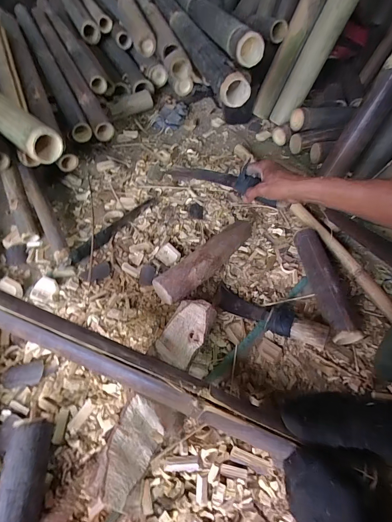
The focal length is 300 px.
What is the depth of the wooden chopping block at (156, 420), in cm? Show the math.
Edges: (208, 302), (108, 509)
Actual size: about 38.6 cm
Apparent size = sqrt((208 - 108)^2 + (509 - 302)^2) = 230 px
Distance from the camera = focal length * actual size / apparent size = 300 * 38.6 / 230 = 50.3 cm
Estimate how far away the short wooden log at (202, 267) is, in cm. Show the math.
Edges: (157, 296), (251, 229)
Actual size: about 25.1 cm
Apparent size = sqrt((251 - 157)^2 + (296 - 229)^2) = 115 px
Distance from the camera = focal length * actual size / apparent size = 300 * 25.1 / 115 = 65.5 cm
